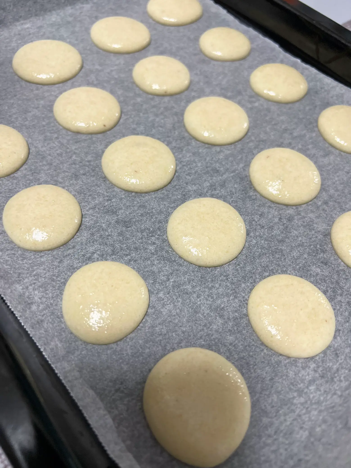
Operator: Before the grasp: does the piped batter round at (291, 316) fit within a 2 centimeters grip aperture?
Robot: No
